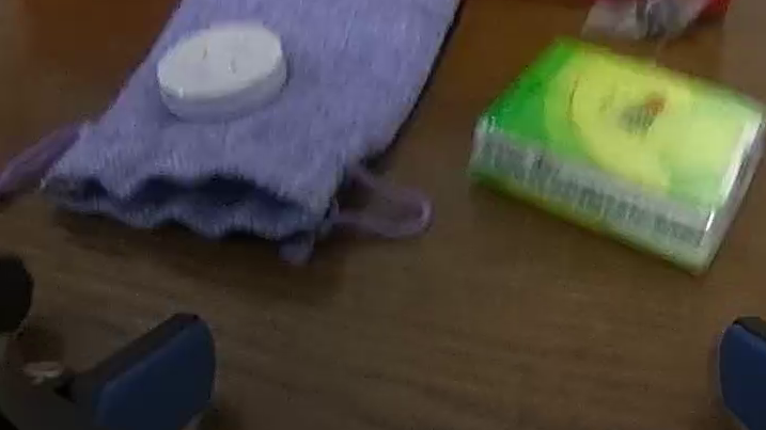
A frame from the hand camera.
Does a 4.2 cm opening suffice to grasp the green tissue pack across its width? (Y/N)
Answer: N
Estimate depth: the green tissue pack. [centimeters] Round it.
Answer: about 19 cm
